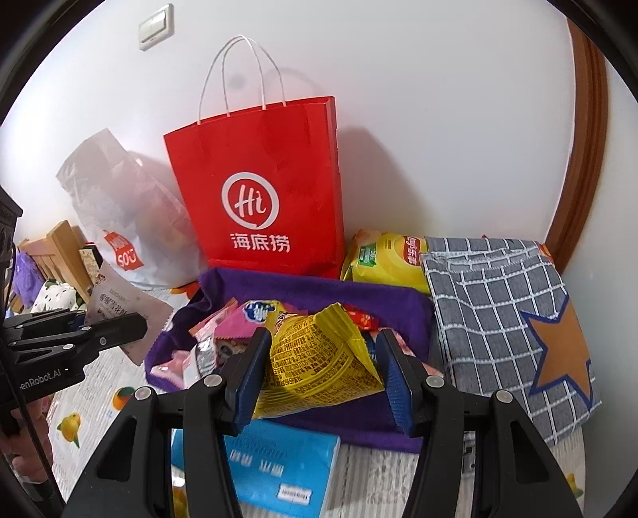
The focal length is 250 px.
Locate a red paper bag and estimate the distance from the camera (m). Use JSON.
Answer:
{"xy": [255, 187], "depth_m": 0.285}

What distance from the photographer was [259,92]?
0.30 m

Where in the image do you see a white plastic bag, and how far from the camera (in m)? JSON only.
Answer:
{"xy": [124, 207], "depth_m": 0.275}

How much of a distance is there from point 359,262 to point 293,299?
112mm

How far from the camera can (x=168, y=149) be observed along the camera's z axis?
254 millimetres

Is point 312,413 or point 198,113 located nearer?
point 312,413

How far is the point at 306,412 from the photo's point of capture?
0.798ft

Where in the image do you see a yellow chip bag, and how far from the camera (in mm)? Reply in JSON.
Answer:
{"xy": [383, 259], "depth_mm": 364}

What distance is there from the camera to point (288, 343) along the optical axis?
101 mm

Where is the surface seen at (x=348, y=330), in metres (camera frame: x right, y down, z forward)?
(0.010, 0.024, 0.097)

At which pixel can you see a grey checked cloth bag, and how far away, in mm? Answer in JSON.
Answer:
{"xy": [507, 311], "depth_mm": 283}

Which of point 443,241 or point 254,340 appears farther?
point 443,241

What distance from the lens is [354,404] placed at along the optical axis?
0.807 feet

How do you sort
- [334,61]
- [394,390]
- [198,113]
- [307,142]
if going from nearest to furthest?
1. [394,390]
2. [307,142]
3. [334,61]
4. [198,113]

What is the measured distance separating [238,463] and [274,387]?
0.14 meters

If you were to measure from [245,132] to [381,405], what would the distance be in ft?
1.12

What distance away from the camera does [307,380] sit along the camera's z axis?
3.73 inches

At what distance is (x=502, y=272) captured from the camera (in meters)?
0.31

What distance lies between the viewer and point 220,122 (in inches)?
8.97

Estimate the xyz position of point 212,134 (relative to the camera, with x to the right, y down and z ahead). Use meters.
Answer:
(-0.134, -0.164, 0.240)

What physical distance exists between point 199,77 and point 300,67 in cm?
17.9
